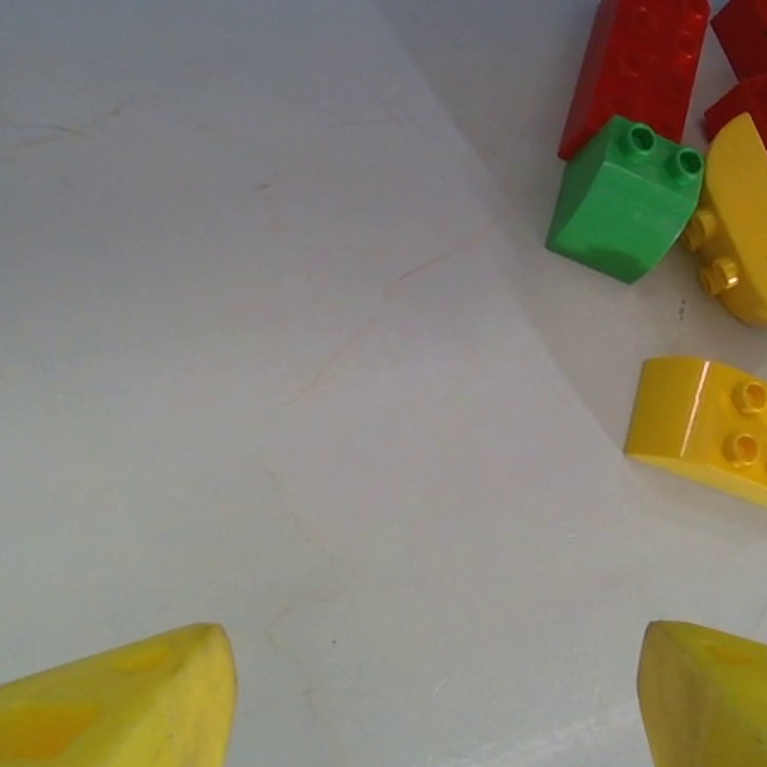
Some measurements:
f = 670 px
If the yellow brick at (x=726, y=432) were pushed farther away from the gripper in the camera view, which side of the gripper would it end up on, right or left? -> Right.
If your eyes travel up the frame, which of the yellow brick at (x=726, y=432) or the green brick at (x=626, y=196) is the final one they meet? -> The green brick.
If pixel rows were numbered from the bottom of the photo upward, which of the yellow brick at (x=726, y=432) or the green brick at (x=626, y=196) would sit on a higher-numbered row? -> The green brick.
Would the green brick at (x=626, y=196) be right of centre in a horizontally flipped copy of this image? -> No.
